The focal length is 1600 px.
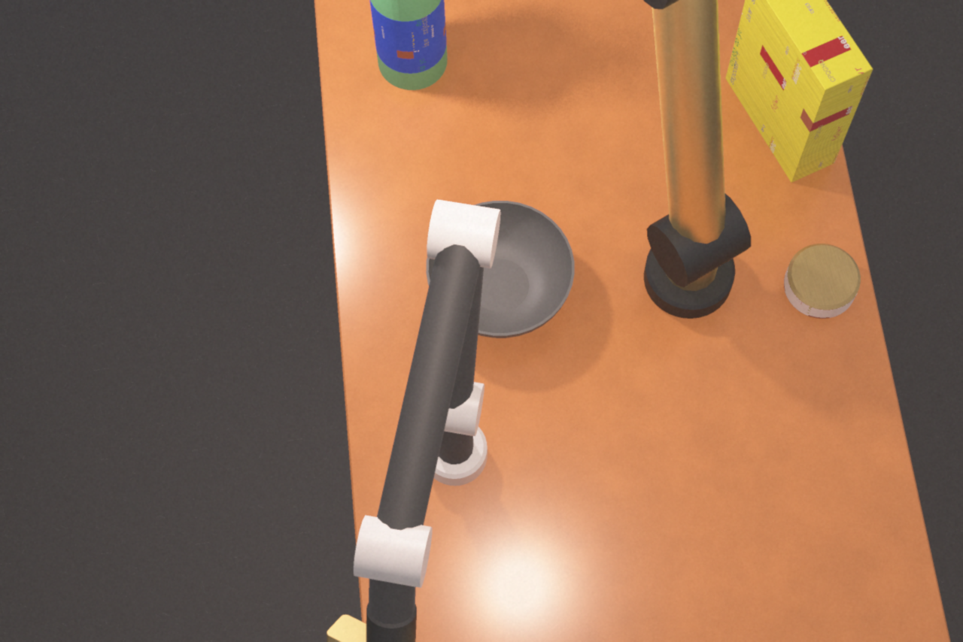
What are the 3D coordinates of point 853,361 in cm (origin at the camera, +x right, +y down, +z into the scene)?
(43.2, 4.8, 185.7)

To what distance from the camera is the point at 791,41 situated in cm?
177.3

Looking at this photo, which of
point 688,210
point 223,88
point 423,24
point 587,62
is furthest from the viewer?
point 223,88

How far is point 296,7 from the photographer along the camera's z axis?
10.368 ft

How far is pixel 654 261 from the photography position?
1.87m

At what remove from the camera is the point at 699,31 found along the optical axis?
1495 mm

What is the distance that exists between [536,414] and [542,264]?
0.18 metres

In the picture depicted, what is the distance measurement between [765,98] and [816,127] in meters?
0.10

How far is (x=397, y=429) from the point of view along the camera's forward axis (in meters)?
1.44

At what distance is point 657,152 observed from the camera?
6.448 ft

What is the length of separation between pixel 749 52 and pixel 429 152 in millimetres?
405

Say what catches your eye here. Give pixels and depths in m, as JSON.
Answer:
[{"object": "can", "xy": [821, 280], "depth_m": 1.859}]

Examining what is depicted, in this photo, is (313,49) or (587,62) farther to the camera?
(313,49)

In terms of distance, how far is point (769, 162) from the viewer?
6.425ft

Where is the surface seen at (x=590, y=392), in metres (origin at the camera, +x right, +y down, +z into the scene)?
(0.126, 0.082, 1.846)

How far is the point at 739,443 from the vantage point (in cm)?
182.0

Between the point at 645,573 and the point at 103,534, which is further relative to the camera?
the point at 103,534

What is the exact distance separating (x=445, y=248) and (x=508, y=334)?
357 millimetres
